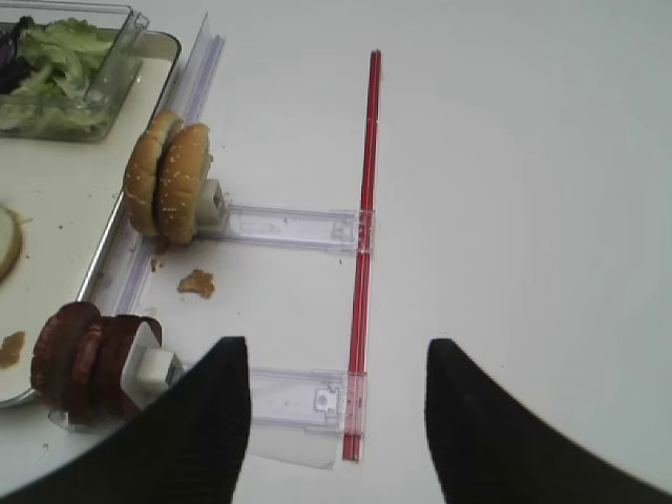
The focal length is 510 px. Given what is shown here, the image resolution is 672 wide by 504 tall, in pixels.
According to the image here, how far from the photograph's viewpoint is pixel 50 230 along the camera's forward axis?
0.393m

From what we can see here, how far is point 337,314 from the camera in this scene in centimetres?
36.3

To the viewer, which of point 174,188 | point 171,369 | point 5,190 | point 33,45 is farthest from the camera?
point 33,45

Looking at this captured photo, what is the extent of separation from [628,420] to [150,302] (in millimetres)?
327

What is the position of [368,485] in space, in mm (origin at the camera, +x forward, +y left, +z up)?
(303, -17, -146)

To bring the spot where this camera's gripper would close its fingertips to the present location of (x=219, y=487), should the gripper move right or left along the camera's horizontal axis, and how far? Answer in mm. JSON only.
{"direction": "left", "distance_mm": 22}

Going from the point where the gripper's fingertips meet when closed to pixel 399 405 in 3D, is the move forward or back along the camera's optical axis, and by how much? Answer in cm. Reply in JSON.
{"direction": "forward", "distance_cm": 20.6}

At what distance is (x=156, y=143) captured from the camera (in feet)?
1.069

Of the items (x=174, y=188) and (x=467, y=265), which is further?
(x=467, y=265)

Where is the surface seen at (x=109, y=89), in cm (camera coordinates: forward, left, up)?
(45.1, 20.0, 12.8)

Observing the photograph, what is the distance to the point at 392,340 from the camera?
1.159 feet

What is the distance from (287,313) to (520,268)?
0.179m

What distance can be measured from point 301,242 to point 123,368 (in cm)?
16.2

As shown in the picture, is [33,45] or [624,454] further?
[33,45]

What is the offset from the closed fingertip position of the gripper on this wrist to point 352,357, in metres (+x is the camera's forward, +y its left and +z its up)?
(0.223, -0.009, -0.057)

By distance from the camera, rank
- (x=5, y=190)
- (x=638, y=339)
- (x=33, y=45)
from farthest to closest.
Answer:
(x=33, y=45), (x=5, y=190), (x=638, y=339)

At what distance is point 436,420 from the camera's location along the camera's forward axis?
10.9cm

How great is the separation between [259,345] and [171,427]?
10.76 inches

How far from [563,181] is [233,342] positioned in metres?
0.397

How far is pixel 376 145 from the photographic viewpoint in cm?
45.7

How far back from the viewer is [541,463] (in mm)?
70

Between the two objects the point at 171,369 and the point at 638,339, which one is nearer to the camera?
the point at 171,369

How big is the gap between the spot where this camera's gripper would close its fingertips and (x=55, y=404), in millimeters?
224

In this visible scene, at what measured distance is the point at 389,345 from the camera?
35.1 centimetres

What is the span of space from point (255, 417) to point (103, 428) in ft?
0.302

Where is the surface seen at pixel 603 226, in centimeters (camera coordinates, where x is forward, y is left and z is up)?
(41.4, -21.2, 0.8)

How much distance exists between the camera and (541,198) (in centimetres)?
42.8
